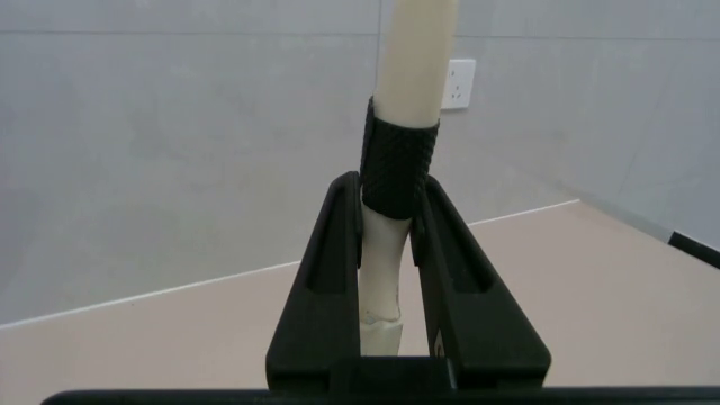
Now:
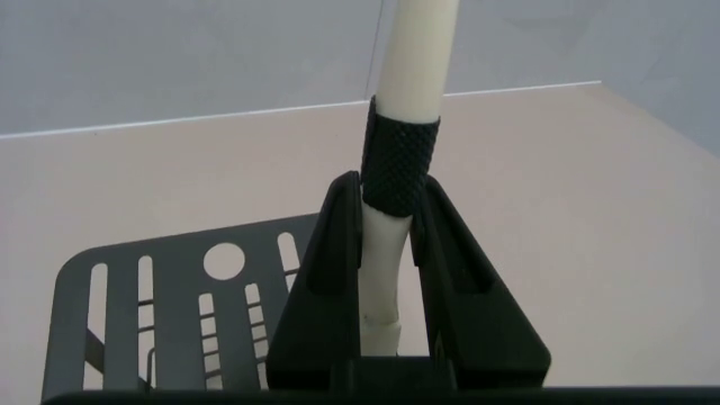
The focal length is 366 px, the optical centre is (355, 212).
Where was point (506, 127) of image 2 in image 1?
[496, 255]
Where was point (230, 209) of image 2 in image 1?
[250, 367]
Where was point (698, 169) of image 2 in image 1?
[687, 275]
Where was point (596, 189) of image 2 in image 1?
[589, 309]
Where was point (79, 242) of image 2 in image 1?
out of view
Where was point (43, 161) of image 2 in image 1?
[93, 334]
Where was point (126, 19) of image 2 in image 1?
[170, 213]
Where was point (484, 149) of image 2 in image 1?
hidden
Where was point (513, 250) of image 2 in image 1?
hidden
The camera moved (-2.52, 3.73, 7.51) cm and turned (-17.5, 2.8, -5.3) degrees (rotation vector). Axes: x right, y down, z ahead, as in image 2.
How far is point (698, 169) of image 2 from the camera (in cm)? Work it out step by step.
In image 1: (687, 275)
Lens distortion: too large to triangulate
Depth ≈ 61.3 cm
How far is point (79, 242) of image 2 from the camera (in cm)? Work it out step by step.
In image 1: out of view, so can't triangulate
Depth ≈ 35.0 cm
